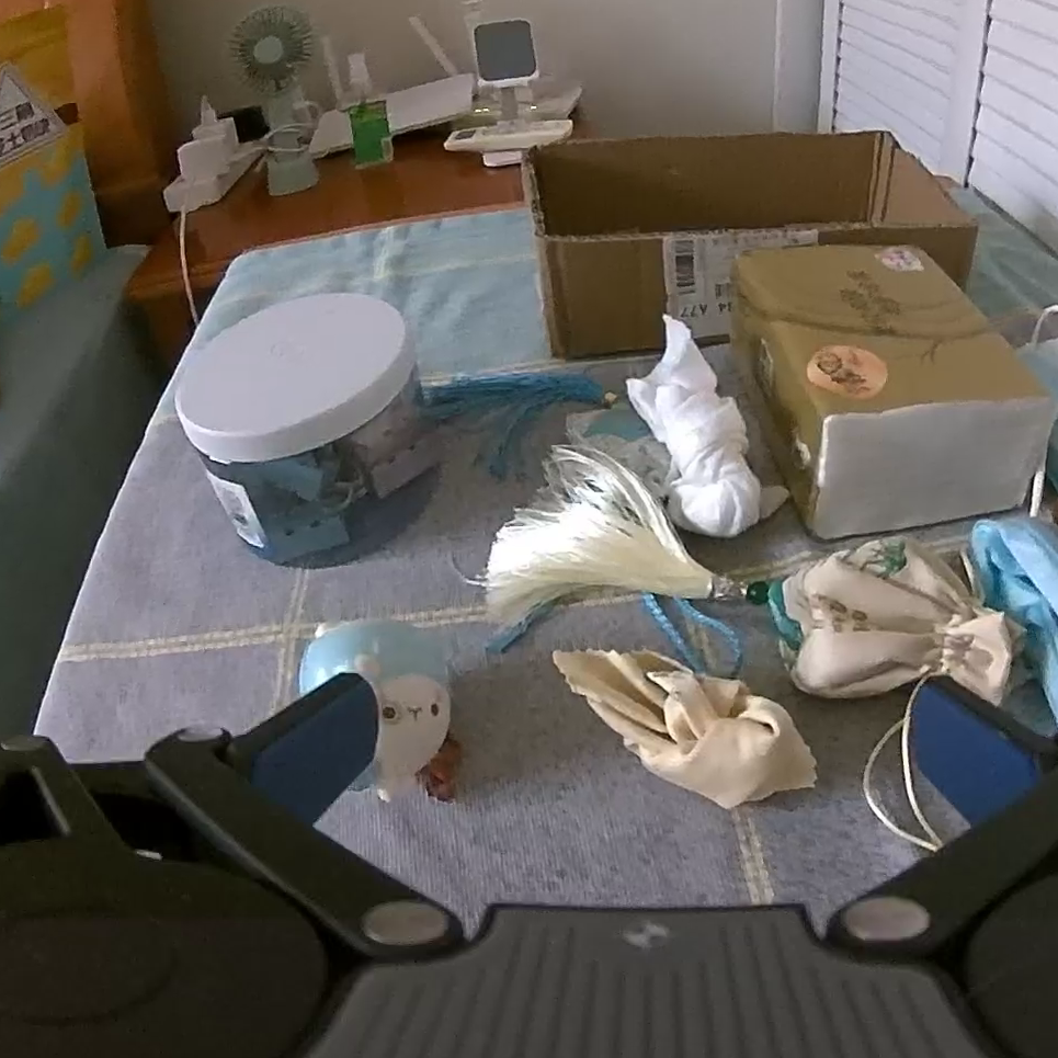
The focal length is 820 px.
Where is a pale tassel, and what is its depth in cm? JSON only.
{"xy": [596, 531], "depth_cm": 29.4}
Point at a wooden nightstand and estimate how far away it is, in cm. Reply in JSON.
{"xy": [425, 180], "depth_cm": 77.8}
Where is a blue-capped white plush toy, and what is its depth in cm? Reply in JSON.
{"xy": [401, 660], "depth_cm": 22.5}
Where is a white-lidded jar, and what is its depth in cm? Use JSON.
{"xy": [298, 408], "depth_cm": 27.1}
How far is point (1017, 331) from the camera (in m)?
0.415
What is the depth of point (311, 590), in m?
0.300
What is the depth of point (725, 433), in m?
0.288
